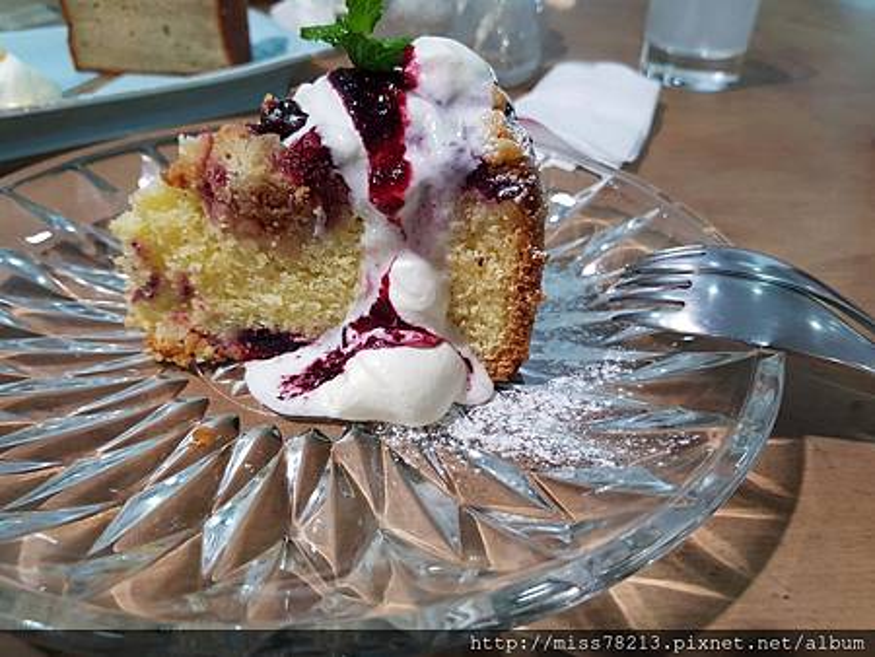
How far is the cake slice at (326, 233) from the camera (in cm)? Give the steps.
Edge pixels: (109, 225), (543, 225)
Physical size: about 11.7 cm
Size in the image = 543 - 109 = 434 px
Focal length: about 730 px
Distance = focal length * physical size / size in the image = 730 * 11.7 / 434 = 19.7 cm
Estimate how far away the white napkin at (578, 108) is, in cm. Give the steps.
Edge pixels: (521, 96), (638, 157)
Physical size: about 5.8 cm
Size in the image = sqrt((638 - 521)^2 + (157 - 96)^2) = 132 px
Distance = focal length * physical size / size in the image = 730 * 5.8 / 132 = 32.1 cm
